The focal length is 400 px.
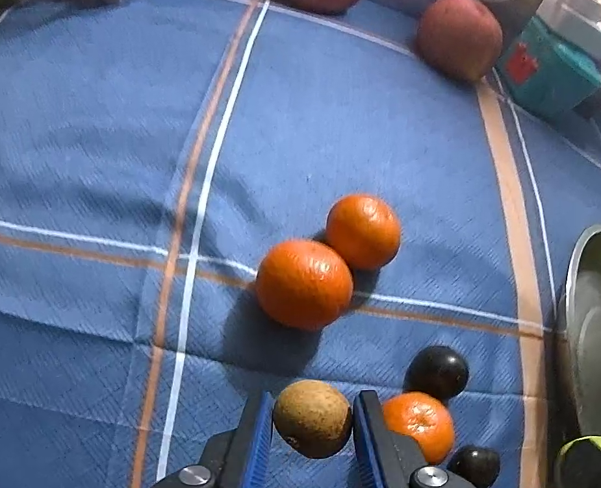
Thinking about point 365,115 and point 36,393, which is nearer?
point 36,393

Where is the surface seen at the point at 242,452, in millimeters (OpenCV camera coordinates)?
(-14, 47, 80)

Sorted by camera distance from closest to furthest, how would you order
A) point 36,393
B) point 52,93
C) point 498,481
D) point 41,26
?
point 36,393, point 498,481, point 52,93, point 41,26

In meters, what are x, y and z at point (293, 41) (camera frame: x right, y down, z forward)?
(-0.006, -0.150, 0.268)

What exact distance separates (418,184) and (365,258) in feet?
0.273

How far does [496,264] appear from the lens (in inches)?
9.15

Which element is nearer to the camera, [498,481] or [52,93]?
[498,481]

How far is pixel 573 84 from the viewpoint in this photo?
0.305 meters

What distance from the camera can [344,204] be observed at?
7.27 inches

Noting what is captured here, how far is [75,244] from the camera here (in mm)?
161

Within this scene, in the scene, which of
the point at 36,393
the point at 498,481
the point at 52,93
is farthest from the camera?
the point at 52,93

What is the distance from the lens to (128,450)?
132mm

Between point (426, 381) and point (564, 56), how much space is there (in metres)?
0.332

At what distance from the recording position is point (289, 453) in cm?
15.1

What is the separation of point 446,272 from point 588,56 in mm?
304

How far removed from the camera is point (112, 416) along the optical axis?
13.6cm

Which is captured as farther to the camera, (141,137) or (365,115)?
(365,115)

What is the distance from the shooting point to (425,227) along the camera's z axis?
0.741ft

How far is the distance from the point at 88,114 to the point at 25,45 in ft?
0.328

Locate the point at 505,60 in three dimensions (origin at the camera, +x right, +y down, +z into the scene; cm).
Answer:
(21.7, -20.6, 35.8)

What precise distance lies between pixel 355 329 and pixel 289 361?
3.7 centimetres

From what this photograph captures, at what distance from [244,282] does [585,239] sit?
23.5 cm

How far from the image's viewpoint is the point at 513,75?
34.7 centimetres
